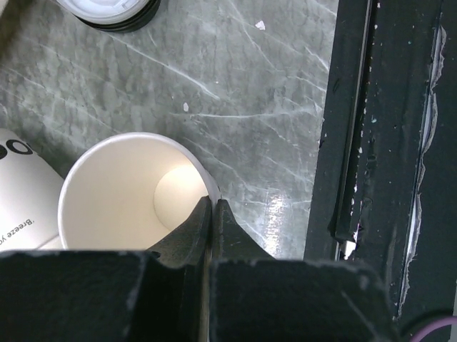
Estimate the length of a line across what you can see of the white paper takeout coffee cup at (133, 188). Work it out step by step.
Physical size ~ 8.2 cm
Endpoints: (60, 238), (188, 151)
Apparent size = sqrt((188 - 60)**2 + (238 - 151)**2) = 155 px
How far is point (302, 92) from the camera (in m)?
0.272
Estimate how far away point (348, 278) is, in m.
0.033
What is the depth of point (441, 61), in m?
0.271
